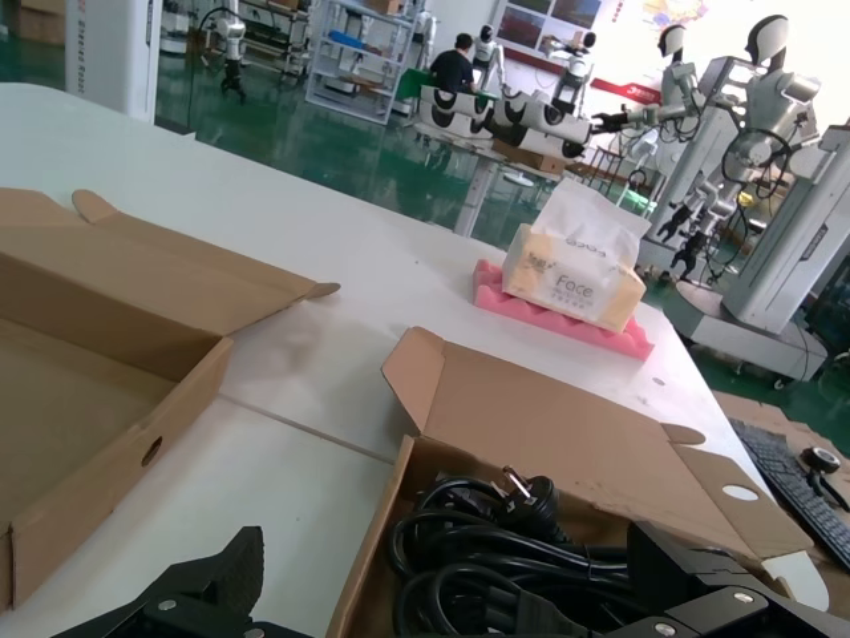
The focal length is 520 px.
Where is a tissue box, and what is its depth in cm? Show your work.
Position in the image: (550, 271)
Opposite edges: (508, 254), (639, 301)
Size in pixels = √((639 - 508)² + (301 - 254)²) = 139 px
Real size ≈ 16.9 cm
Depth = focal length · real size / size in pixels = 520 · 16.9 / 139 = 63.2 cm
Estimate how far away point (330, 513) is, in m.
0.335
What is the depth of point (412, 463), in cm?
34.6
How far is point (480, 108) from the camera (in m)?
1.897
